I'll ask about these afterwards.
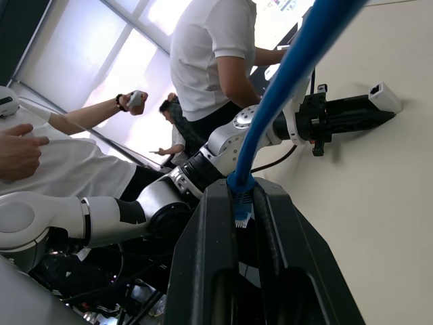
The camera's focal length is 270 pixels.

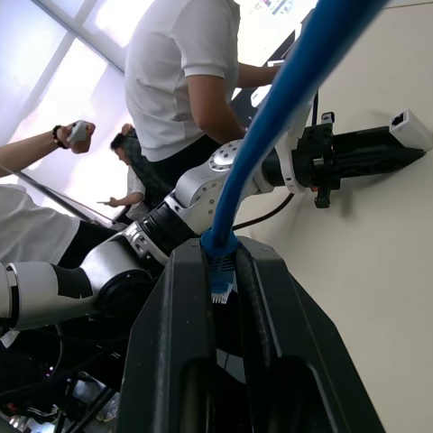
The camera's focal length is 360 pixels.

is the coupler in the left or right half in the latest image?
right

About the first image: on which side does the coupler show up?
right

